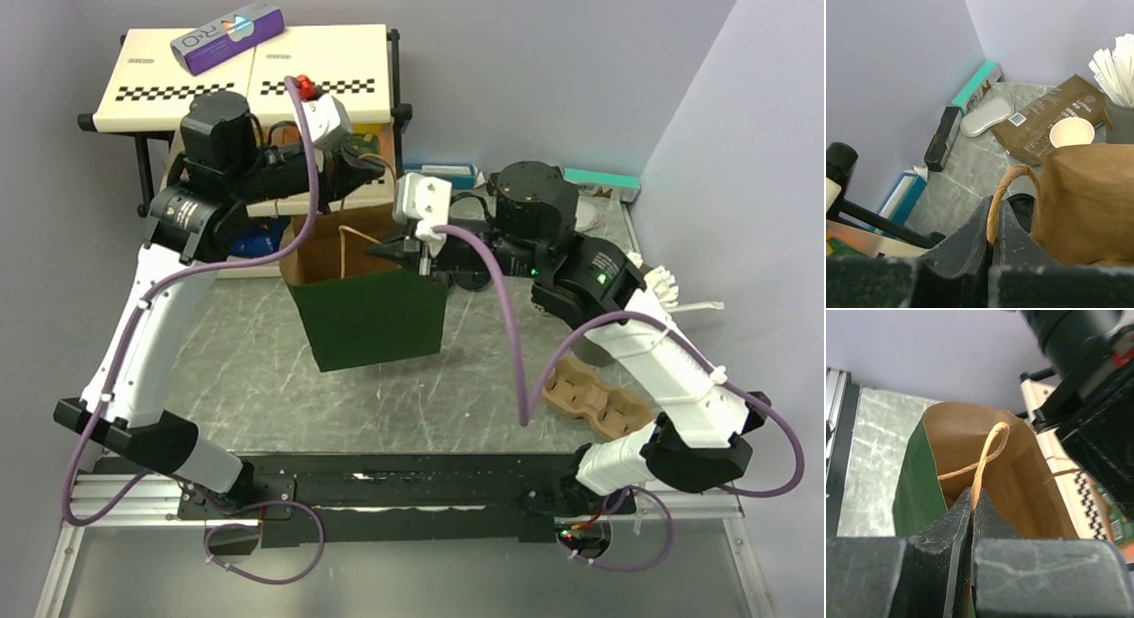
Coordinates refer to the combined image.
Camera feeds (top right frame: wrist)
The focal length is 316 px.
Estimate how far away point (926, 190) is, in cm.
78.3
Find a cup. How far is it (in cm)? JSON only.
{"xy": [1072, 132], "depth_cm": 63.4}
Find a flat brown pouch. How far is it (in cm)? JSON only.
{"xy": [1032, 127], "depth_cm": 77.4}
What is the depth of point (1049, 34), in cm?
80.1
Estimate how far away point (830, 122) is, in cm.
57.4
